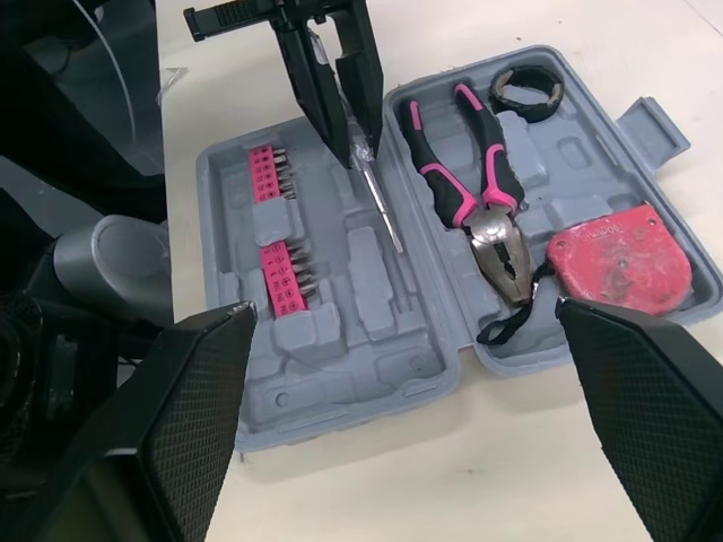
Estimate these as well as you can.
Looking at the spot at (529, 265) and the black tape roll at (532, 107), the one further back is the black tape roll at (532, 107).
The case at (362, 384) lies at roughly 221 mm from the camera.
The spot at (423, 227) lies at roughly 246 mm from the camera.
The scene depth at the red tape measure at (619, 259) is 214 mm.
The range from the camera to the pliers at (494, 235) is 237 mm.
The spot at (487, 447) has a depth from the camera of 205 mm.
